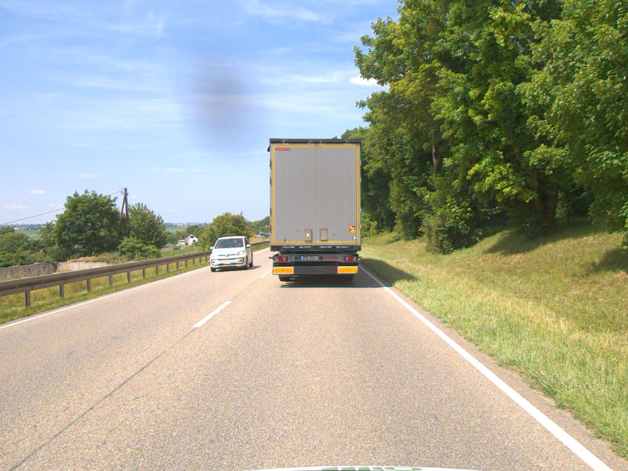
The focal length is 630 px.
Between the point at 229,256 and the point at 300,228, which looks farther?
the point at 229,256

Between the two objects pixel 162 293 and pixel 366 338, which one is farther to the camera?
pixel 162 293

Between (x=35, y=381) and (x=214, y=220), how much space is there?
64462mm

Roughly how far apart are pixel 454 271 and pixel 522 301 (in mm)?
9588

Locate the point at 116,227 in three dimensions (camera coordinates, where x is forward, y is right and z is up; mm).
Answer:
(73194, -22462, 912)

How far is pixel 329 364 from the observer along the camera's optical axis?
7.40 meters

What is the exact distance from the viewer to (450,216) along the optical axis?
117ft

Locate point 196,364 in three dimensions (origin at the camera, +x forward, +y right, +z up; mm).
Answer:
(7464, -1374, -1434)

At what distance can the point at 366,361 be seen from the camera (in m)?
7.61

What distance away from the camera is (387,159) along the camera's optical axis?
197ft

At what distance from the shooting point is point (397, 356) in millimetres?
7886

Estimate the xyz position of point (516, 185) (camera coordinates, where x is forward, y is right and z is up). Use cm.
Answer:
(2581, 833, 195)

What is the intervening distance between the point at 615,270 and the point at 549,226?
35.1 feet

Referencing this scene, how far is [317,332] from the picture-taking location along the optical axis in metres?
9.84

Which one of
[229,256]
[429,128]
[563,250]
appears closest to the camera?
[563,250]

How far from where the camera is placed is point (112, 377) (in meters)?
6.94

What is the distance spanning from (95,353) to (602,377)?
20.1 feet

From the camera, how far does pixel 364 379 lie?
21.7 feet

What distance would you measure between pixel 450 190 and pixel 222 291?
2168 centimetres

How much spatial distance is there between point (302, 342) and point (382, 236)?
60228 millimetres

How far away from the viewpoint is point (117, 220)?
2874 inches

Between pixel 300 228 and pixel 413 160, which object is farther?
pixel 413 160

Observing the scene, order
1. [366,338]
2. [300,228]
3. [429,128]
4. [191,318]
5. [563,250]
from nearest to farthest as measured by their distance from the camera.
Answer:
1. [366,338]
2. [191,318]
3. [300,228]
4. [563,250]
5. [429,128]
